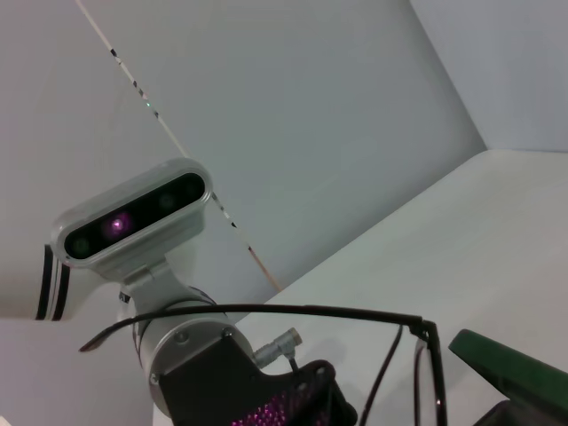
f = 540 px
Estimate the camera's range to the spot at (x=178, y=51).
Roughly 66.5 cm from the viewpoint.

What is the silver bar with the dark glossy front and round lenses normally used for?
Capturing images or sensing depth

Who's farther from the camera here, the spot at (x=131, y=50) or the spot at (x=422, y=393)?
It would be the spot at (x=131, y=50).

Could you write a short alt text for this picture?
A tilted view of a silver camera mounted on robotic equipment against plain, pale surfaces.

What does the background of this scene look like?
It is a plain setting of pale grey and white surfaces.

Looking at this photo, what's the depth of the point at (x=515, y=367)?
29.1 cm, roughly.

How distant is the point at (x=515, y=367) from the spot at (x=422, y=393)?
Looks like 16.8 cm.

